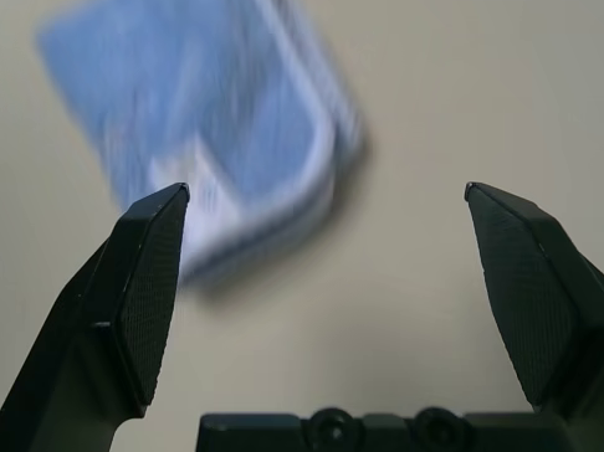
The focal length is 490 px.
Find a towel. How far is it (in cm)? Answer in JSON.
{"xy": [199, 140], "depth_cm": 25.6}
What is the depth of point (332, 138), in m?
0.256
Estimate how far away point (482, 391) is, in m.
0.222
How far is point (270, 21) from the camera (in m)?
0.279
